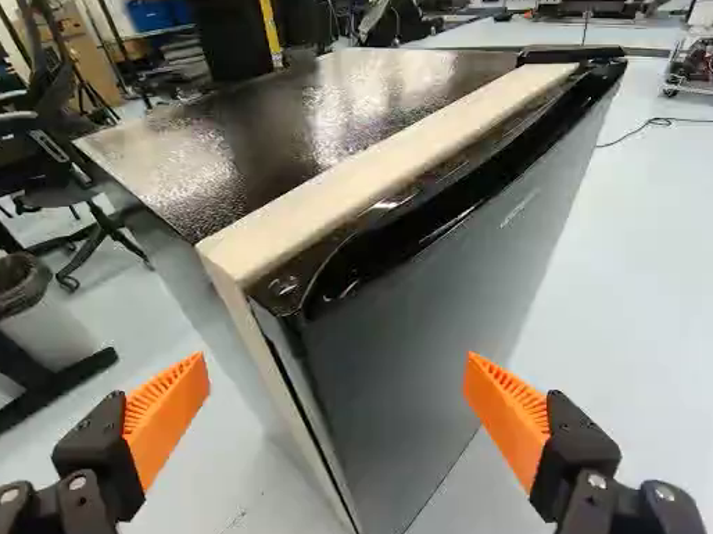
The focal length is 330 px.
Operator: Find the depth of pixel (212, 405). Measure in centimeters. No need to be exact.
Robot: about 93 cm
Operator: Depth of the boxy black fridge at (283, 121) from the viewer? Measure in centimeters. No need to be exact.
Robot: about 33 cm
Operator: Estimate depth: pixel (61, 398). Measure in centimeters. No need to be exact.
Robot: about 99 cm
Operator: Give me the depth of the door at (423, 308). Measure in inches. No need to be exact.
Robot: about 9 in
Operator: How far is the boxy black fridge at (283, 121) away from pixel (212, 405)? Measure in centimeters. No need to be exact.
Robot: about 89 cm
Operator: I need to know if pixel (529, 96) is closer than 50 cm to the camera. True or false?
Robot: true
